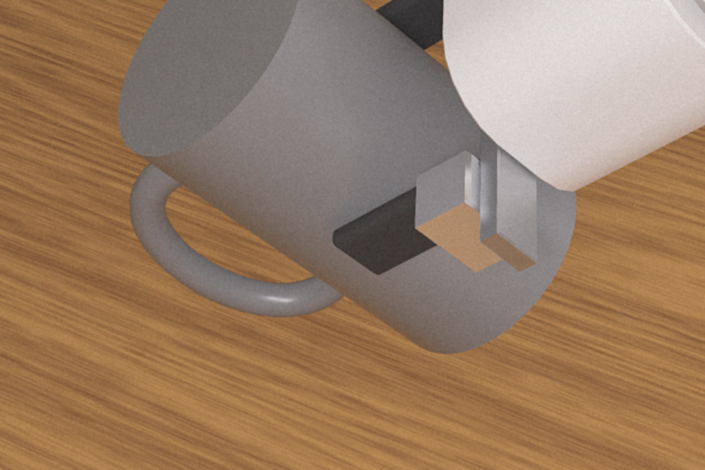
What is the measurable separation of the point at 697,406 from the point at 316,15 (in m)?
0.510

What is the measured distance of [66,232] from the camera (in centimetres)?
104.0

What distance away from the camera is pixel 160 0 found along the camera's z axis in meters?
1.227

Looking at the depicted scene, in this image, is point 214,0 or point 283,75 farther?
point 214,0

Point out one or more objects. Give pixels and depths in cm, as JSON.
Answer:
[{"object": "mug", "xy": [314, 161], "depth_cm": 47.8}]

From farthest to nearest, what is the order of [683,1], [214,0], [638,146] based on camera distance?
[214,0] > [638,146] > [683,1]

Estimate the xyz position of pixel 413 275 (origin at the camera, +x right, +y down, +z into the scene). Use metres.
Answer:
(0.016, 0.010, 0.507)

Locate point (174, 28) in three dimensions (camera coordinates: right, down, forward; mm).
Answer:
(-46, -53, 506)

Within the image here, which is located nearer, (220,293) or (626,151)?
(626,151)

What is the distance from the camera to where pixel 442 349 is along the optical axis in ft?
1.756

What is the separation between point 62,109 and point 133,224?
24.09 inches

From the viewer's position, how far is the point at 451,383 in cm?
94.6

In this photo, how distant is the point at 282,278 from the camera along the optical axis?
1009 mm

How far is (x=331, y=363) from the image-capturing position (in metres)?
0.957

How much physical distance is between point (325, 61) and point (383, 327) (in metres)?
0.515

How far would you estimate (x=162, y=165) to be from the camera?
0.484 meters

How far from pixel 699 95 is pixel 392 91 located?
0.080m

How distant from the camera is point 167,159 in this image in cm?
47.8
